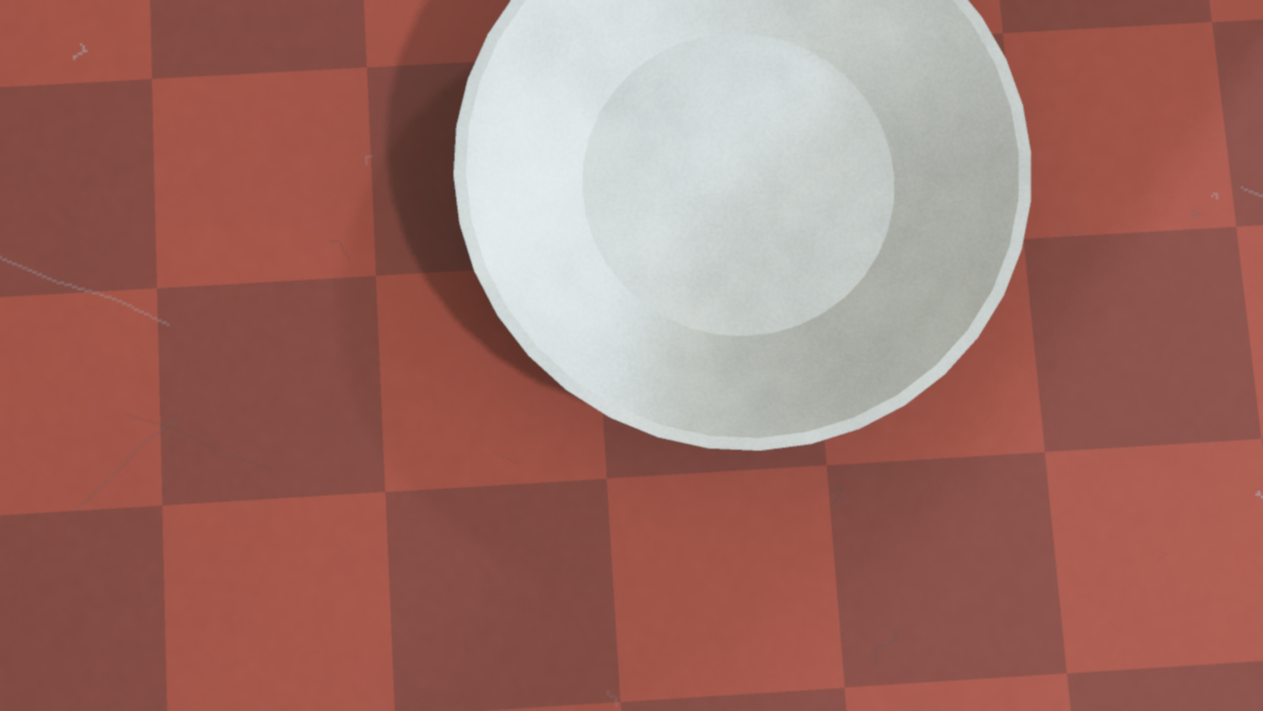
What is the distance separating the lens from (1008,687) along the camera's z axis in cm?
54.1

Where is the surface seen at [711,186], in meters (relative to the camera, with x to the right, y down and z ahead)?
(0.021, -0.043, 0.559)

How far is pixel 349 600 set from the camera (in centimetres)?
54.1

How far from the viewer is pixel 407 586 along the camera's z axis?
0.542m

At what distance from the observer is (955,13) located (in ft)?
1.810

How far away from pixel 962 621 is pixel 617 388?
10.4cm

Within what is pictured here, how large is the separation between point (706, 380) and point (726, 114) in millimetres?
72

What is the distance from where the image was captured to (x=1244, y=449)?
0.553m

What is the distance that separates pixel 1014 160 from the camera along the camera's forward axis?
54.4 centimetres

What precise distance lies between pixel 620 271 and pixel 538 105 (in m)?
0.047

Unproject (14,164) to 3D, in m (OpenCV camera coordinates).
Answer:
(-0.158, -0.049, 0.560)

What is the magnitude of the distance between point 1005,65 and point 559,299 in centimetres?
12.6

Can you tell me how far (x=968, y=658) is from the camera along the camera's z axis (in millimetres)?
542

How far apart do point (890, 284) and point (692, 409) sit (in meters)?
0.062

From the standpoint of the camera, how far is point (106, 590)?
0.540 meters

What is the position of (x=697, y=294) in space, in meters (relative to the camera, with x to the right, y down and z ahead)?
(0.017, -0.015, 0.553)

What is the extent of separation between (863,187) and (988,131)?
0.113ft

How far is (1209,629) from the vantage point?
0.545m
